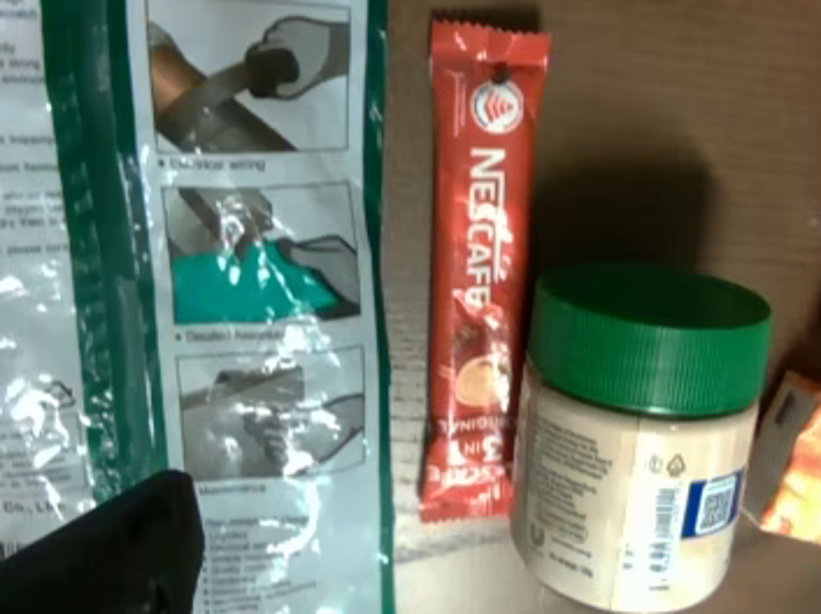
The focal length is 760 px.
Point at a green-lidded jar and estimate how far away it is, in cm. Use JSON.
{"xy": [650, 340], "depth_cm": 18.2}
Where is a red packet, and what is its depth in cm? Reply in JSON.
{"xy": [489, 63], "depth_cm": 21.0}
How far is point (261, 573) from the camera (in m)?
0.23
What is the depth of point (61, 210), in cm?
19.0
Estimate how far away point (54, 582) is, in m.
0.07
